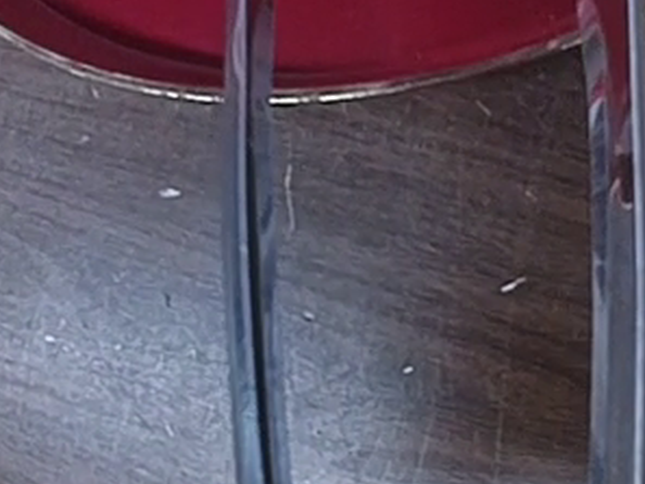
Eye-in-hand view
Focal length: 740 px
1. Q: distance between point (153,183) and point (51,183) (mm)? No need to be exact. Just the number.
32
2. Q: distance between point (396,194) and point (74,406) (mm)? No need to be exact. Just the number.
107
3. Q: distance between point (450,393) and point (179,450) (mm)? No need to be exact. Just the number.
74
4. how about point (450,393), is it farther than 400 millimetres from the camera
Reply YES or NO.
NO
5. I'd like the distance from the camera to point (153,183). (Unit: mm) No need to be exact. Just the number.
190
6. How far back from the lens is point (74,406) (mm)? No need to be exact. Just the number.
197
7. Depth estimate for point (51,183), please. (Unit: mm) No need to be exact. Just the number.
197
